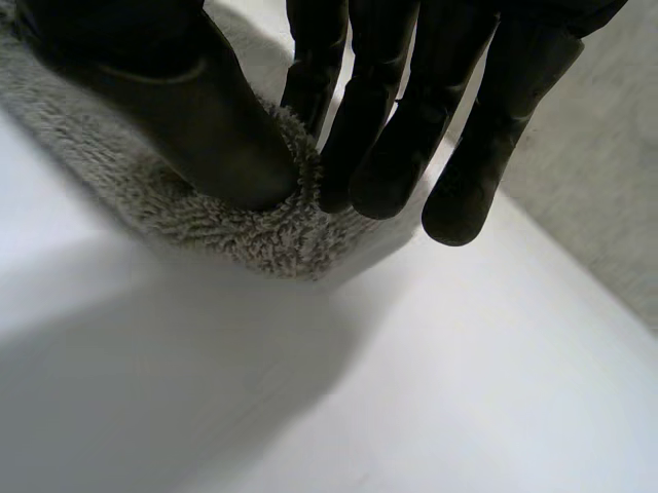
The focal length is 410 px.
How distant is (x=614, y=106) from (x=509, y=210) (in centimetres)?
17.8

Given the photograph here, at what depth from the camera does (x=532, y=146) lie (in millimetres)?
569

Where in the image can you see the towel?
(207, 216)

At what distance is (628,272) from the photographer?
541mm

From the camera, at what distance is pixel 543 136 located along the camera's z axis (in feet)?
1.835

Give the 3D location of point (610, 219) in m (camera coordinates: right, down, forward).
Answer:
(0.383, -0.032, 0.539)

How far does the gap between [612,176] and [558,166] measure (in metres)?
0.064

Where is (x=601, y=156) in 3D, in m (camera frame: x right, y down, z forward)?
(0.364, -0.114, 0.528)

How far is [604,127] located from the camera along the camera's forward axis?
521mm

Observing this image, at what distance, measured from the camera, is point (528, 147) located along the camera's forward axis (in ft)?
1.876

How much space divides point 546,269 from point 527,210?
0.132 metres

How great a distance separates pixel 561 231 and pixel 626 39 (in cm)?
24.9

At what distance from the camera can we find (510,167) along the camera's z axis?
0.589m

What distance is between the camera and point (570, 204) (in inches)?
22.05

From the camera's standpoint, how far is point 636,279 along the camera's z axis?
53.8 centimetres
